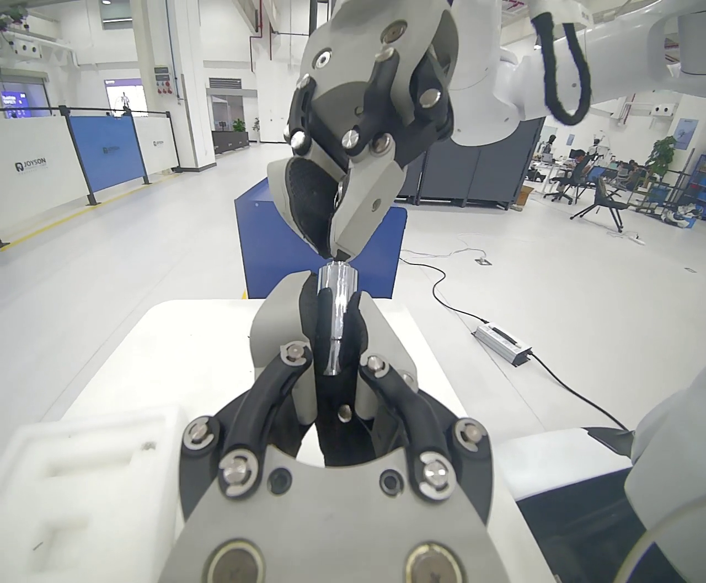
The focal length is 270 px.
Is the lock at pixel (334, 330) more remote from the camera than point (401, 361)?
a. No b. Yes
b
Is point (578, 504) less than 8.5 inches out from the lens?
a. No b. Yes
a
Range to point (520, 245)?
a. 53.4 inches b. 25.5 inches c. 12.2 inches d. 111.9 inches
d
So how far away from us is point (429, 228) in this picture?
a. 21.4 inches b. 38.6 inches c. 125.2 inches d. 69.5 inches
c
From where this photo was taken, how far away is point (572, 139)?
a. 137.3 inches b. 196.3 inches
b
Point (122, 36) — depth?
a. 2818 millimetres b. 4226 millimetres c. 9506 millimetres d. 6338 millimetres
b
